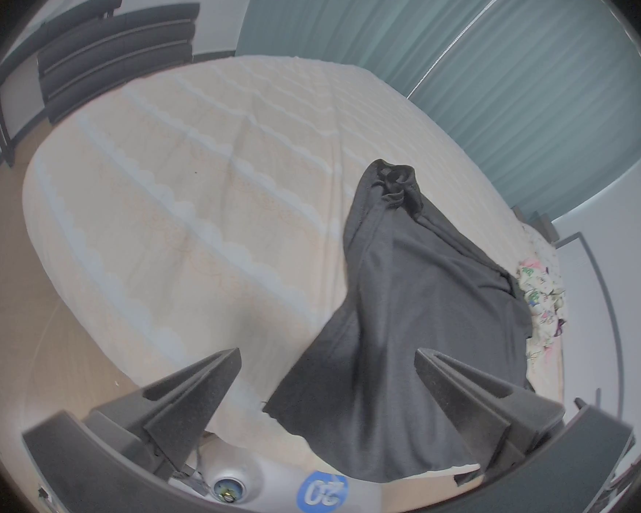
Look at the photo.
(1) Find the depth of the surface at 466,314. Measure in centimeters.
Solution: 21.6 cm
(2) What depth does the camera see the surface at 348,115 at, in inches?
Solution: 13.1 in
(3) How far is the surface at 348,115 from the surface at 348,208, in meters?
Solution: 0.269 m
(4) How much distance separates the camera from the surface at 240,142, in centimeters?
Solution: 18.3 cm
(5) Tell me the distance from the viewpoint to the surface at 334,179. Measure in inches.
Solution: 8.4 in
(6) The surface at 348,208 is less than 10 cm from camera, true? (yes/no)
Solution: no
